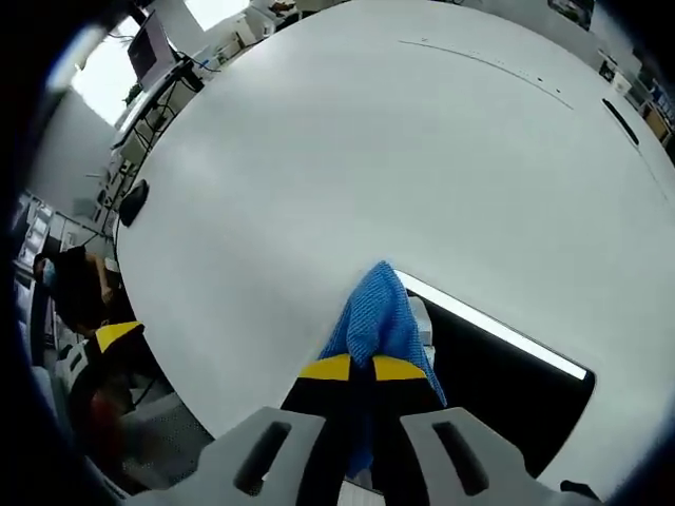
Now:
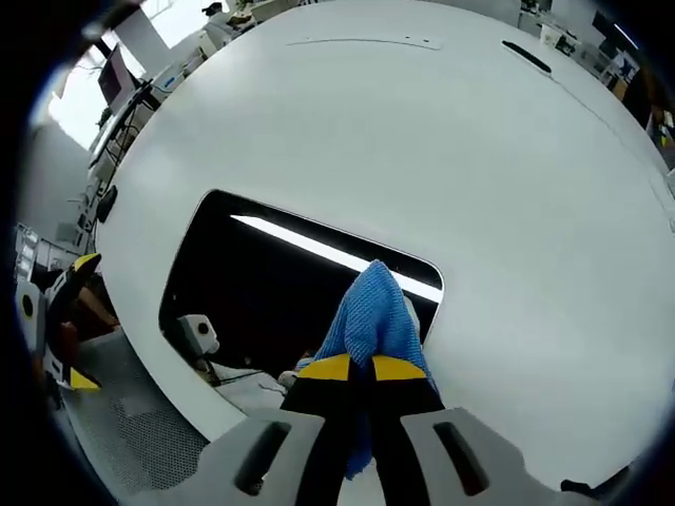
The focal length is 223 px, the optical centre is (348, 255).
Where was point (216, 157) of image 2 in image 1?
[367, 199]
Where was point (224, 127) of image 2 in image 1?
[359, 144]
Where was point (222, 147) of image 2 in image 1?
[371, 182]
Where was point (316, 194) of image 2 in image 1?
[532, 308]
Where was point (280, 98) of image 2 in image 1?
[444, 128]
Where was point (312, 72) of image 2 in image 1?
[467, 99]
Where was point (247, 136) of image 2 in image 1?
[418, 179]
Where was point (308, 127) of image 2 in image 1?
[507, 199]
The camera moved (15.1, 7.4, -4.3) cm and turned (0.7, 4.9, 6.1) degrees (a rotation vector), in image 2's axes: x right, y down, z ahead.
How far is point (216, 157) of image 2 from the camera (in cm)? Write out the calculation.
Match in image 1: (367, 199)
Lens distortion: too large to triangulate
Depth ≈ 21.0 cm
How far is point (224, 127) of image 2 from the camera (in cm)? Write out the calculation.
Match in image 1: (359, 144)
Lens distortion: too large to triangulate
Depth ≈ 22.7 cm
